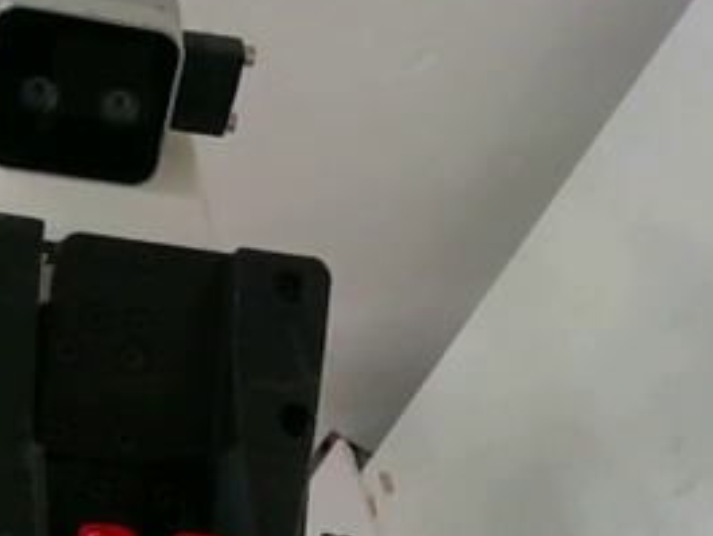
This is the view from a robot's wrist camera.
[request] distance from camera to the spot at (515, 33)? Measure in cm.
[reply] roughly 73 cm
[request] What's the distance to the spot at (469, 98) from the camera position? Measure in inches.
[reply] roughly 29 in
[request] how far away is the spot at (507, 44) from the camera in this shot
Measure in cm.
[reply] roughly 73 cm
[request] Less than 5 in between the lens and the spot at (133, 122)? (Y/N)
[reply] N
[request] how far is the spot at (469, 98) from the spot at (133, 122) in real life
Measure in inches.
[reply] roughly 20 in
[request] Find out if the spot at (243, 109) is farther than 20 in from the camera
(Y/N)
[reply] Y
